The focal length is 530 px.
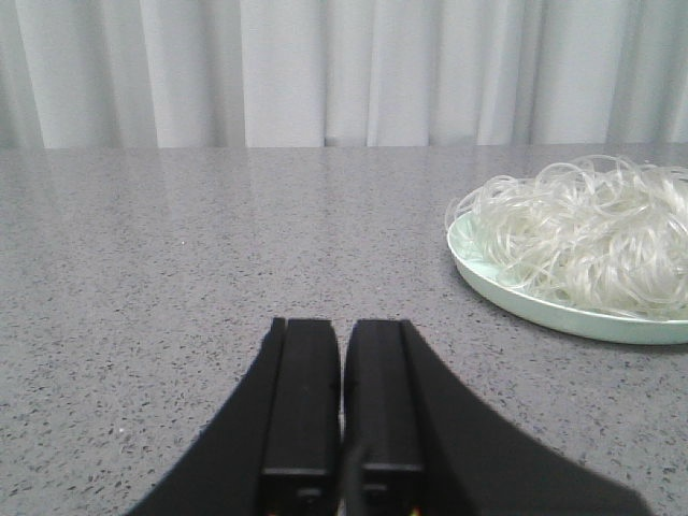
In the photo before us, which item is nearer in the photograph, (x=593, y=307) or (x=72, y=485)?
(x=72, y=485)

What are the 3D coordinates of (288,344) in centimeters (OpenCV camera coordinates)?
(-1.1, 2.1, 10.2)

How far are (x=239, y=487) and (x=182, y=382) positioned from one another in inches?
7.92

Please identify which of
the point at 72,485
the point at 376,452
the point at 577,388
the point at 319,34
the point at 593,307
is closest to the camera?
the point at 376,452

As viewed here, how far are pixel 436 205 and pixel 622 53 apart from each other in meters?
0.381

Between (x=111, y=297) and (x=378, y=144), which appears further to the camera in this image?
(x=378, y=144)

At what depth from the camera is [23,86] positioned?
679 millimetres

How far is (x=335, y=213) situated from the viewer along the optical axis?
0.464m

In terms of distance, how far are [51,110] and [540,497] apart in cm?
76.4

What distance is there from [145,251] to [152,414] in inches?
7.36

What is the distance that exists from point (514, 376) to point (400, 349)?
0.553 feet

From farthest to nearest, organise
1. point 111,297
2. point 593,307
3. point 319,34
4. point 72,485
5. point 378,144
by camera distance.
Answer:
1. point 378,144
2. point 319,34
3. point 111,297
4. point 593,307
5. point 72,485

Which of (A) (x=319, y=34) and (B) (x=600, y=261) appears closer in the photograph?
(B) (x=600, y=261)

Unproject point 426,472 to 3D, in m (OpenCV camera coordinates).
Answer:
(0.012, 0.034, 0.076)

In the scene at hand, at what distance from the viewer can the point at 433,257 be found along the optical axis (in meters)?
0.375

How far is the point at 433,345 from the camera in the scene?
0.902 feet

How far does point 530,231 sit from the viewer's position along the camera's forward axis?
0.318m

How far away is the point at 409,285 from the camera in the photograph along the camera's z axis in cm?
33.7

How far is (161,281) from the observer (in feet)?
1.138

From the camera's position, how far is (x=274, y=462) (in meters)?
0.073

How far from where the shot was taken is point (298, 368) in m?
0.095

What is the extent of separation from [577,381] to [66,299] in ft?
0.957

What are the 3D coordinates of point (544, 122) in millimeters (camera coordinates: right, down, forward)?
(269, -152, 716)
